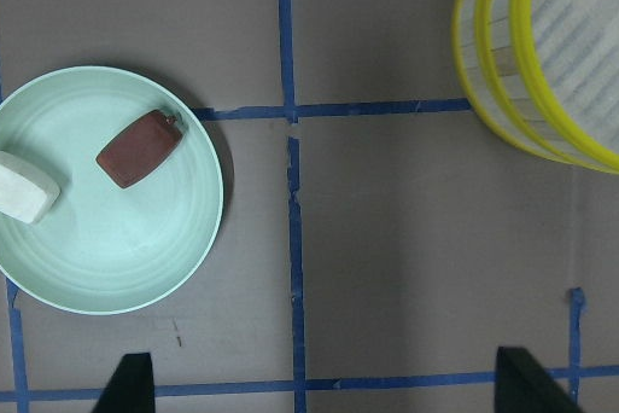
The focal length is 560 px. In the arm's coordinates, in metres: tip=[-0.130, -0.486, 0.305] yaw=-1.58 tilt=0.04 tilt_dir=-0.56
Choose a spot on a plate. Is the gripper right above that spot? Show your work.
Plate: pixel (164, 248)
Spot straight below the gripper: (286, 205)
Error right in the picture ≈ -0.103 m
Error up in the picture ≈ -0.033 m
Picture right, in the arm's axes = (cos(yaw), sin(yaw)) = (cos(-1.58), sin(-1.58)) = (-0.009, -1.000)
Picture up, in the arm's axes = (-sin(yaw), cos(yaw)) = (1.000, -0.009)
Move = error right * picture right + error up * picture up = -0.103 * (-0.009, -1.000) + (-0.033) * (1.000, -0.009) = (-0.032, 0.103) m
New position = tip + move = (-0.130, -0.486) + (-0.032, 0.103) = (-0.162, -0.383) m
Length of the move = sqrt((-0.032)^2 + 0.103^2) = 0.108 m
Lined up (within 0.02 m)? 0.108 >= 0.02, so no
